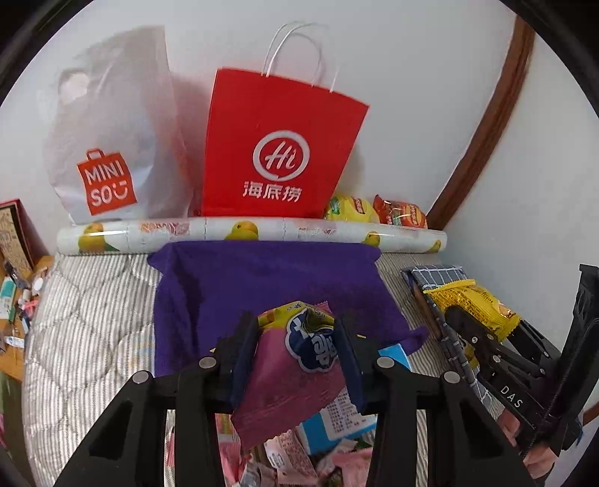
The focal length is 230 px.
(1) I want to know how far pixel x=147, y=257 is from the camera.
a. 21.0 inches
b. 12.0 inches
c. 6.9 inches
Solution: b.
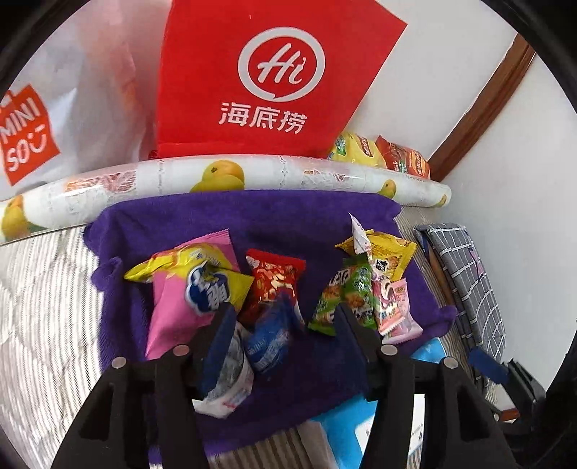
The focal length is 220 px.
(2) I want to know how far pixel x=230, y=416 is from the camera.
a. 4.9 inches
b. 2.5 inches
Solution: a.
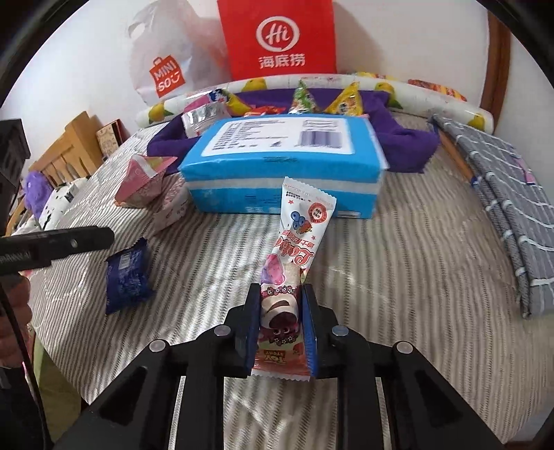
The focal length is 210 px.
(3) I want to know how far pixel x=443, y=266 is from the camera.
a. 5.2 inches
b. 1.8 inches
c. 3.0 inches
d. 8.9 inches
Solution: a.
